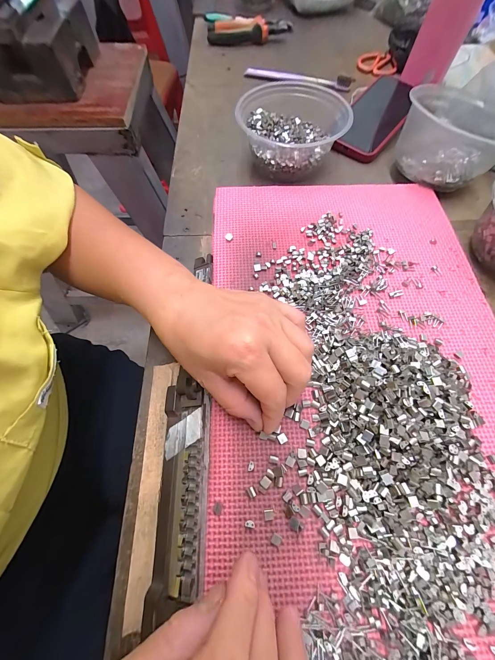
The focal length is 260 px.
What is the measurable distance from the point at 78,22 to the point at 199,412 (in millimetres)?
832

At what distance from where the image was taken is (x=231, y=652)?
10.7cm

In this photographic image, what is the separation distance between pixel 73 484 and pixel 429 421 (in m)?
0.439

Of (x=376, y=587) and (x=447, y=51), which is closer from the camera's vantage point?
(x=376, y=587)

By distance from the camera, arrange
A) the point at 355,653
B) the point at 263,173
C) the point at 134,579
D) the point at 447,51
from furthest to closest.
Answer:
the point at 447,51 → the point at 263,173 → the point at 134,579 → the point at 355,653

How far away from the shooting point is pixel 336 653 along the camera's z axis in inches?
5.92

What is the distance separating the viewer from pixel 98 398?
1.305 ft

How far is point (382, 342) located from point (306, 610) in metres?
0.194

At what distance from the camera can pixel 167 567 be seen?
16.6 cm

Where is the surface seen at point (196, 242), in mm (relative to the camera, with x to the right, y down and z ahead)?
(-59, -102, 303)

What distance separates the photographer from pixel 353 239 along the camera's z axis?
280 mm

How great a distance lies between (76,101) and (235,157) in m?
0.366

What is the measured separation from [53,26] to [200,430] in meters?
0.752

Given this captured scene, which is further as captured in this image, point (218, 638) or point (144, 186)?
point (144, 186)

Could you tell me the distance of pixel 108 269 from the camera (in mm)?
214

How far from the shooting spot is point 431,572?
0.163 m

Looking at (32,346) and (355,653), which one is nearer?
(355,653)

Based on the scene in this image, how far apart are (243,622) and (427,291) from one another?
0.939 ft

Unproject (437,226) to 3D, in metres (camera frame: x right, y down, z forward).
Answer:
(0.215, -0.117, 0.293)

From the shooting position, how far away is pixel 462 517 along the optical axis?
0.588 ft

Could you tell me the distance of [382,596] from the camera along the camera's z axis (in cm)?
16.0

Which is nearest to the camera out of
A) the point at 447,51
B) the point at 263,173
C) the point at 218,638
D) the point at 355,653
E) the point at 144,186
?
the point at 218,638

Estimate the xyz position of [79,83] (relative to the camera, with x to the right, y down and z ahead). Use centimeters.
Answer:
(-31.8, -46.5, 48.9)
